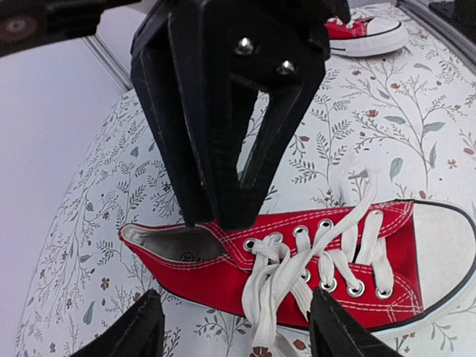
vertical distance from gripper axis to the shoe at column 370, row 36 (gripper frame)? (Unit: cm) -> In the gripper's frame, the shoe at column 370, row 36 sits relative to its pointing line, up or down, at 13.4 centimetres up.
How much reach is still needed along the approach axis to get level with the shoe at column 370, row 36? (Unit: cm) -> The approach depth from the fingertips to the shoe at column 370, row 36 is about 24.6 centimetres.
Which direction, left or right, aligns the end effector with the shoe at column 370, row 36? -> With respect to the fingers, the shoe at column 370, row 36 is located on the right.
